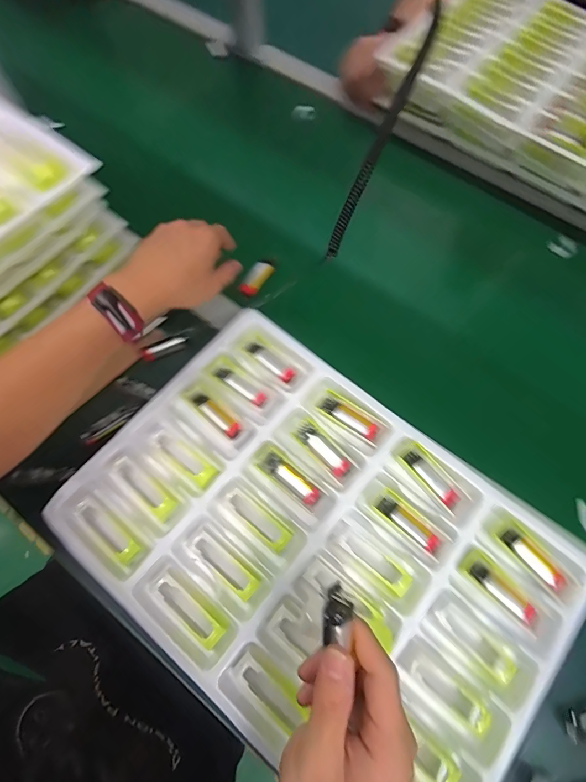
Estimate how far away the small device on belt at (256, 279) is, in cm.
52.0
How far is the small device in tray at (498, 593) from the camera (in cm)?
37.2
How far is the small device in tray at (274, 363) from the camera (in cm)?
45.9
